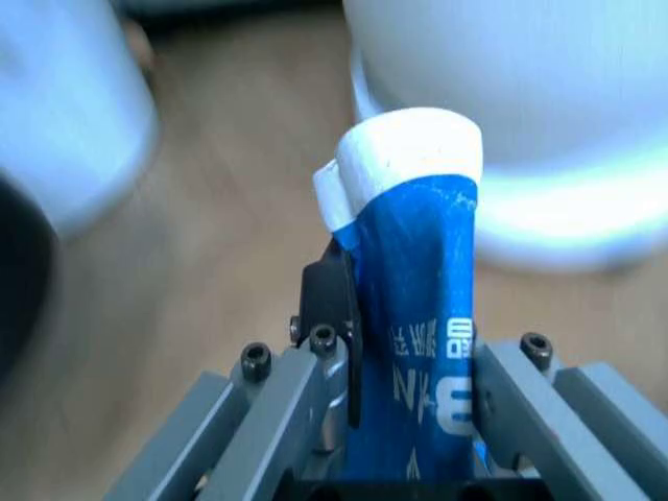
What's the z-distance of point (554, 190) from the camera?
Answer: around 29.5 cm
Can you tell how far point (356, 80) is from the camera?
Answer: around 41.6 cm
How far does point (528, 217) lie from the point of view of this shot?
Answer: around 30.7 cm
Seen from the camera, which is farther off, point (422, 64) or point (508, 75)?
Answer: point (422, 64)
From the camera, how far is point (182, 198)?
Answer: around 53.8 cm
